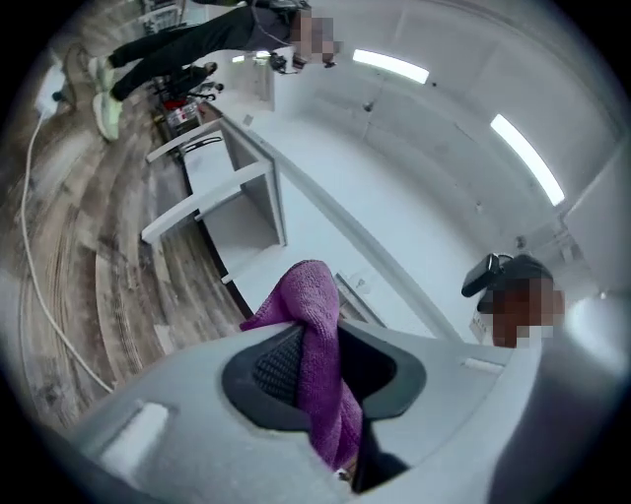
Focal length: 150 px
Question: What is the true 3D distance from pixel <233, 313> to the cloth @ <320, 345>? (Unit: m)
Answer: 1.18

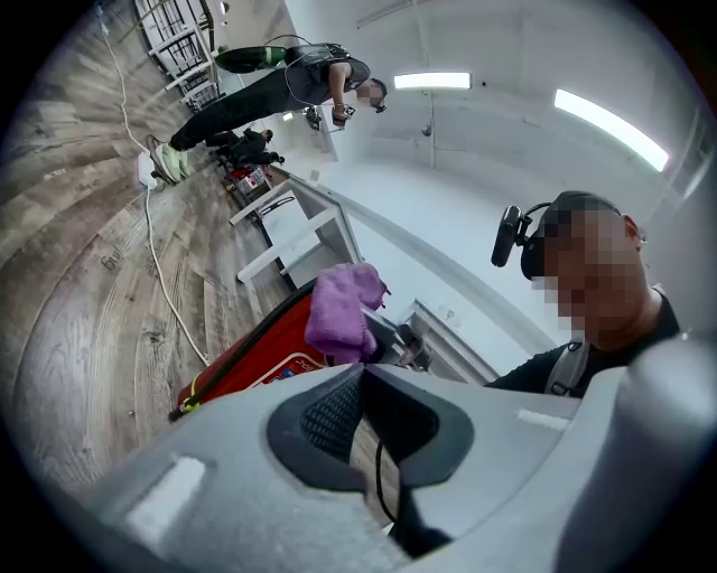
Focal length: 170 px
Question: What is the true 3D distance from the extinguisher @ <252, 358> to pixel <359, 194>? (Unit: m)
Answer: 2.70

